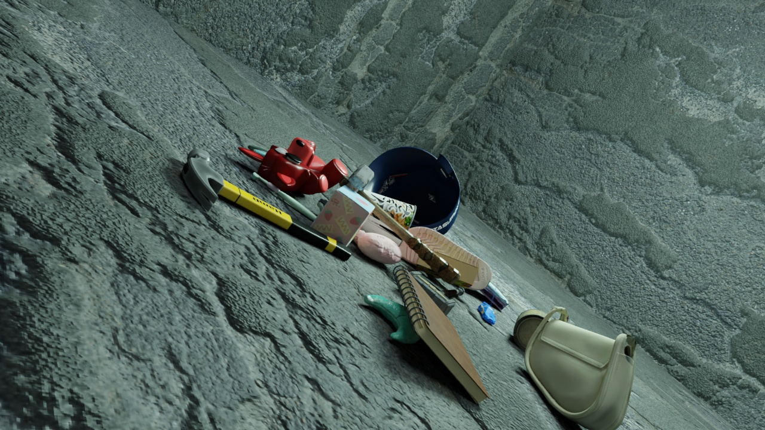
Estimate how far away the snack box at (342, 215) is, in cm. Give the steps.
Edges: (358, 193), (327, 236)
True span across the line of sight ≈ 10.1 cm
Apparent span = √((358 − 327)² + (236 − 193)²) = 53 px
Focal length ≈ 550 px
Distance = focal length × true span ÷ apparent span = 550 × 10.1 ÷ 53 = 104.8 cm
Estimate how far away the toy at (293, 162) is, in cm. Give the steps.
Edges: (238, 148), (348, 173)
True span across the line of sight ≈ 23.7 cm
Apparent span = √((348 − 238)² + (173 − 148)²) = 113 px
Distance = focal length × true span ÷ apparent span = 550 × 23.7 ÷ 113 = 115.4 cm
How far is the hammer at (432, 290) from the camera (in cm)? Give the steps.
Edges: (407, 271), (455, 302)
True span across the line of sight ≈ 12.1 cm
Apparent span = √((455 − 407)² + (302 − 271)²) = 57 px
Distance = focal length × true span ÷ apparent span = 550 × 12.1 ÷ 57 = 116.8 cm
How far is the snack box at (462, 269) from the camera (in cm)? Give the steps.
Edges: (419, 258), (474, 280)
True span across the line of sight ≈ 13.1 cm
Apparent span = √((474 − 419)² + (280 − 258)²) = 59 px
Distance = focal length × true span ÷ apparent span = 550 × 13.1 ÷ 59 = 122.1 cm
